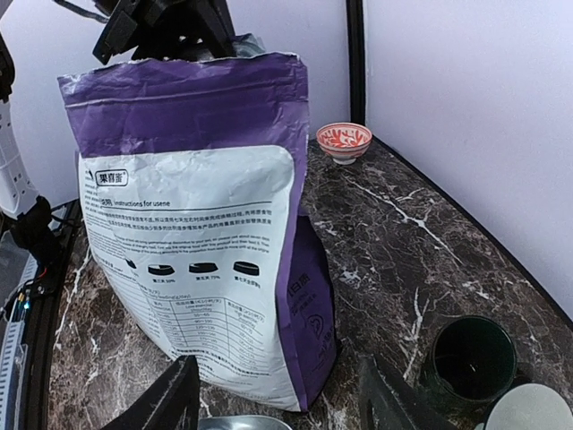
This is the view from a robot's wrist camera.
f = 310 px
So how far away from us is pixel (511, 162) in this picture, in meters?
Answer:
Depth: 0.364m.
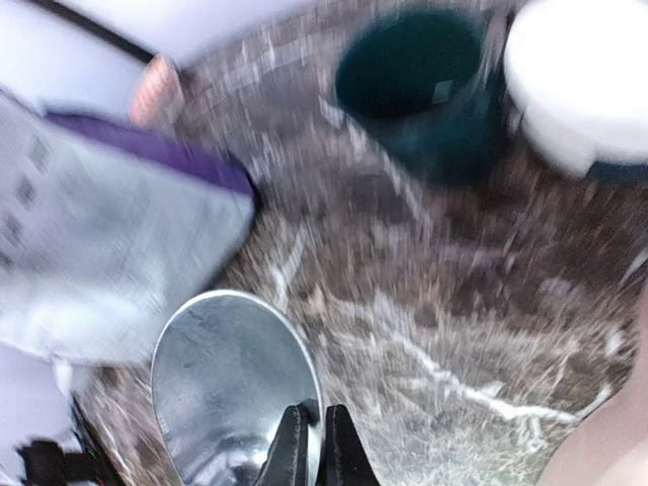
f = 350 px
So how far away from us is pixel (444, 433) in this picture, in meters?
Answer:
Depth: 0.174m.
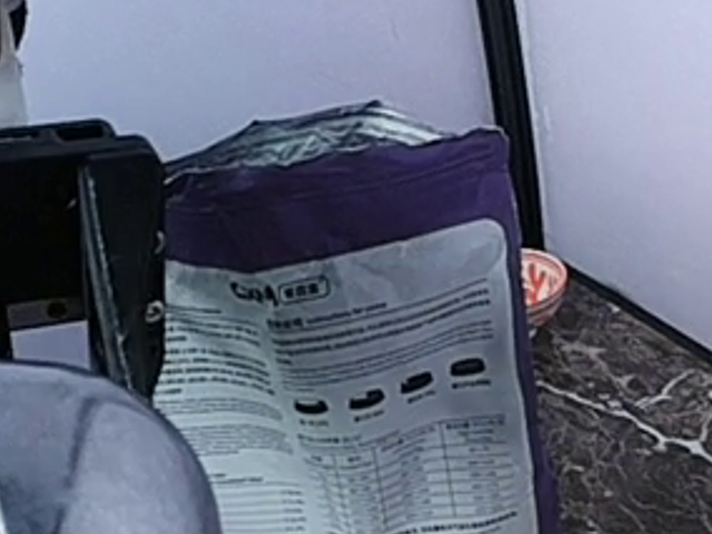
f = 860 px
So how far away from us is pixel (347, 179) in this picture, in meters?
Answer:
Depth: 0.392m.
